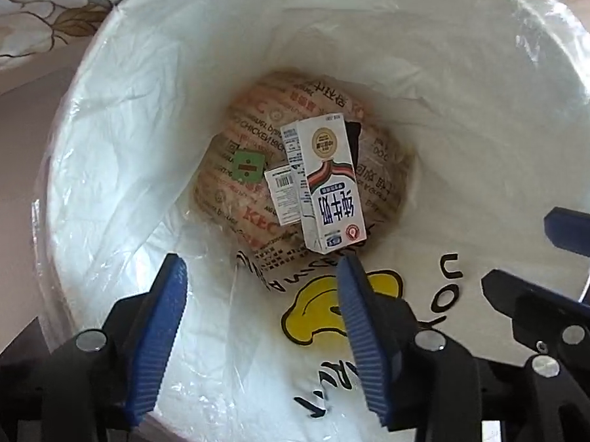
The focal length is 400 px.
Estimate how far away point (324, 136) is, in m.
0.353
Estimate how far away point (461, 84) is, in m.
0.205
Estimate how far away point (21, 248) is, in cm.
42.1
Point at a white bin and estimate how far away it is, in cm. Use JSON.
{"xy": [393, 6], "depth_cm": 17.5}
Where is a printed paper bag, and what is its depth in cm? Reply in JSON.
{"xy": [255, 157], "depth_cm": 39.3}
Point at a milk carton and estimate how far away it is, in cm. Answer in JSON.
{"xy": [330, 183], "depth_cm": 35.4}
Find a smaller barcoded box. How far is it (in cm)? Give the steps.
Location: (282, 194)
Endpoints: (278, 167), (294, 224)
Span in the image = sqrt((294 - 278)^2 + (224 - 167)^2) = 59 px
True span: about 5.7 cm
Distance = focal length * true span / span in the image = 400 * 5.7 / 59 = 38.6 cm
